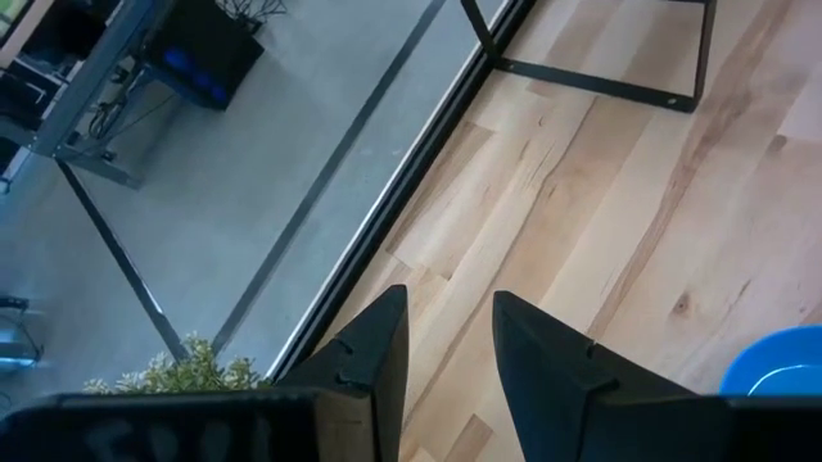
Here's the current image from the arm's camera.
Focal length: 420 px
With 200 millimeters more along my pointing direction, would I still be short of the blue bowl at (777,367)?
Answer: no
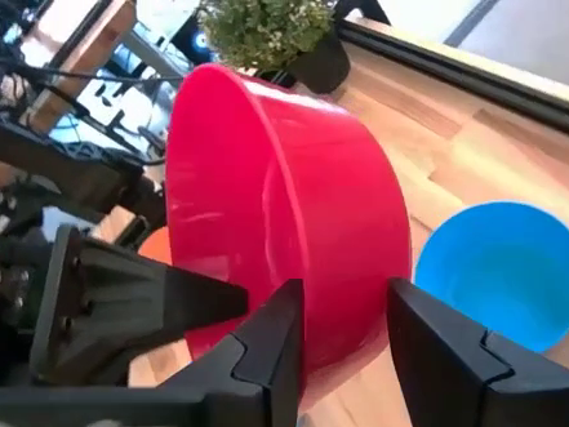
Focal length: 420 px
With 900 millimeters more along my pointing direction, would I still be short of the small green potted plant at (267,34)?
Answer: no
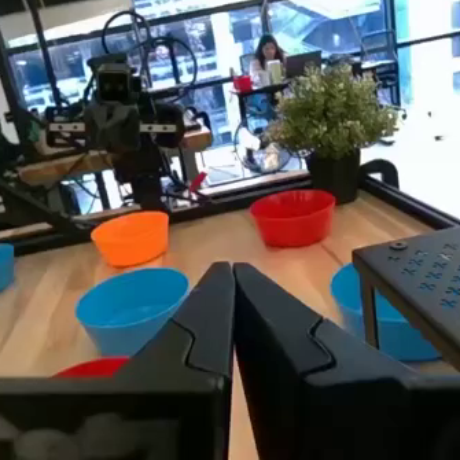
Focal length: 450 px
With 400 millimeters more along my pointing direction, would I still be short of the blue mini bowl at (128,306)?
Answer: no
